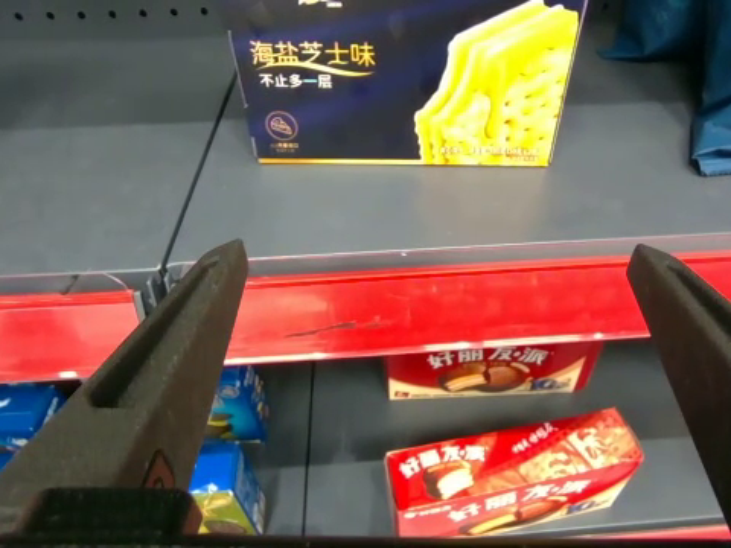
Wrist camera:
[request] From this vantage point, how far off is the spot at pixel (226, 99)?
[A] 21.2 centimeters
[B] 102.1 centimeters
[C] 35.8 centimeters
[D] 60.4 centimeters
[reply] C
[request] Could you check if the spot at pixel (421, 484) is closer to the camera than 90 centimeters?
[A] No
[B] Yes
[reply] B
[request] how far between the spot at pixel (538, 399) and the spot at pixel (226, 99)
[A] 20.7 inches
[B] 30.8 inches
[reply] A
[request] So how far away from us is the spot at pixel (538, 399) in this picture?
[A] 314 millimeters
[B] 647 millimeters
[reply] B
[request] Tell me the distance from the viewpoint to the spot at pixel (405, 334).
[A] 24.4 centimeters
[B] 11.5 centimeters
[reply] A
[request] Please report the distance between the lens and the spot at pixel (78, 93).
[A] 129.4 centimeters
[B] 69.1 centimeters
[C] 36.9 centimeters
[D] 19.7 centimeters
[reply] C
